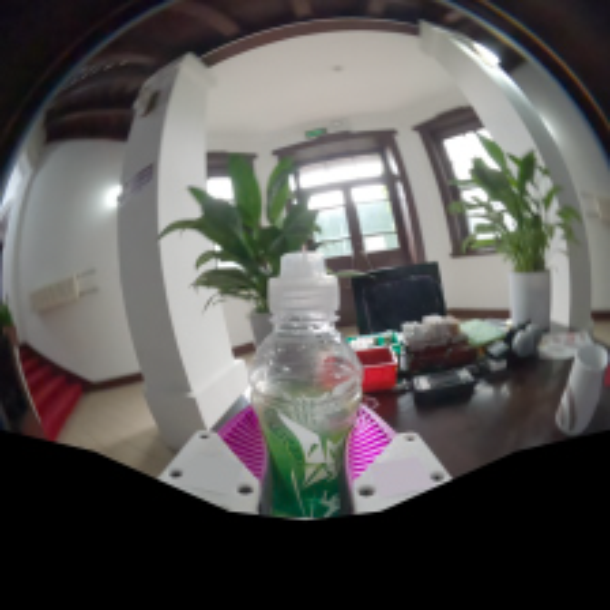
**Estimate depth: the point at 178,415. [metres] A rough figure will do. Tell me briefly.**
From where the picture was taken, the point at 178,415 is about 1.2 meters away.

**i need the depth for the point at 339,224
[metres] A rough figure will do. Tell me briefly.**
The distance from the camera to the point at 339,224 is 3.6 meters.

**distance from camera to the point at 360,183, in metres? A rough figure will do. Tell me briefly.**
The point at 360,183 sits 3.4 meters from the camera.

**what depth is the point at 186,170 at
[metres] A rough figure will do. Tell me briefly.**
The range from the camera to the point at 186,170 is 1.2 meters.

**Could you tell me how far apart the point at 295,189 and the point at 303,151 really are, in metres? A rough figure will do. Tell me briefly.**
The point at 303,151 lies at a distance from the point at 295,189 of about 0.7 meters.

